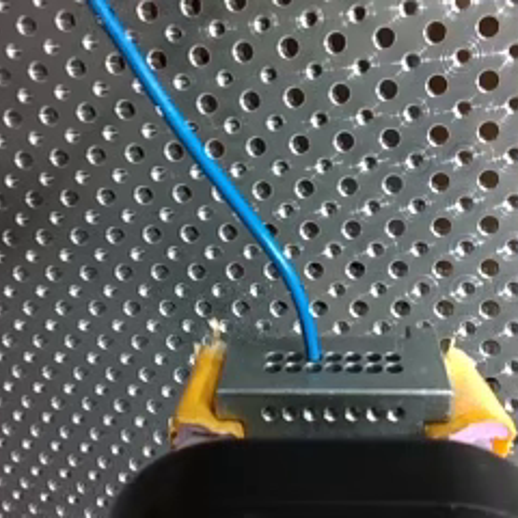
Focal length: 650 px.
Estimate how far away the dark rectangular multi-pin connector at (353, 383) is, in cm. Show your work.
Real size ≈ 4.0 cm
Opposite edges: (219, 383), (450, 383)
Size in pixels = 450 − 219 = 231 px
Depth = focal length × real size ÷ size in pixels = 650 × 4.0 ÷ 231 = 11.3 cm
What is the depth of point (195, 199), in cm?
30.6
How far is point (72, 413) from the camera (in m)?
0.376
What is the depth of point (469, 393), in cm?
11.8
